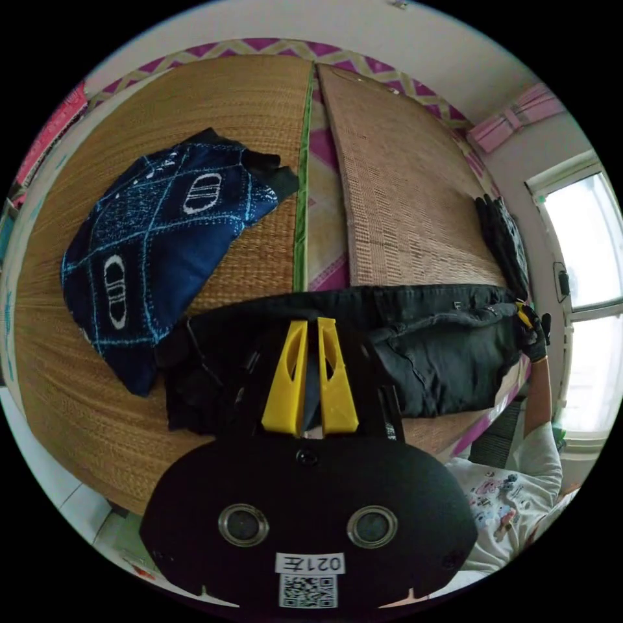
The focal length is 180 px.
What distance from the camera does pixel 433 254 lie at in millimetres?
349

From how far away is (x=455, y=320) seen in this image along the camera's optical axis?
1.089ft

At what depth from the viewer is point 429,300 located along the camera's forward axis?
0.321m

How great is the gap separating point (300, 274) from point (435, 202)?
0.473 m

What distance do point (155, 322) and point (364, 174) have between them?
17.65 inches

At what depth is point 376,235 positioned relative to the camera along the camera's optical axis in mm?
302

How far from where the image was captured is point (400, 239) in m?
0.321

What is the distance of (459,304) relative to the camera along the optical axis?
1.162 ft

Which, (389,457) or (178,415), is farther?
(178,415)

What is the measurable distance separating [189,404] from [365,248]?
0.341 m

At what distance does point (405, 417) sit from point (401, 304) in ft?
0.684

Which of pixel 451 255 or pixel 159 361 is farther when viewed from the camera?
pixel 451 255

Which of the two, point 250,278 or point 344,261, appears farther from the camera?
point 344,261

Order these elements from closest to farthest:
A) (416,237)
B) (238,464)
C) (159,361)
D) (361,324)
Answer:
1. (238,464)
2. (159,361)
3. (361,324)
4. (416,237)

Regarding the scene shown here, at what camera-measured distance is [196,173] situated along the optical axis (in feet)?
0.589

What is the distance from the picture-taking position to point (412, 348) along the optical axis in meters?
0.295

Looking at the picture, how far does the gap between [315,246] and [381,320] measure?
0.518ft

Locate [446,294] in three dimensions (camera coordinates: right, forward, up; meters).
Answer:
(0.288, 0.342, 0.048)

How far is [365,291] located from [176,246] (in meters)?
0.255

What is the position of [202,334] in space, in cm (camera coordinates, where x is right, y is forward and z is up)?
(-12.7, 18.3, -2.0)

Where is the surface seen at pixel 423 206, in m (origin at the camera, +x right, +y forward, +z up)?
(0.274, 0.367, 0.278)

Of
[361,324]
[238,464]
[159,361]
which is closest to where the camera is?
[238,464]

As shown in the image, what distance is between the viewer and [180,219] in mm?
155
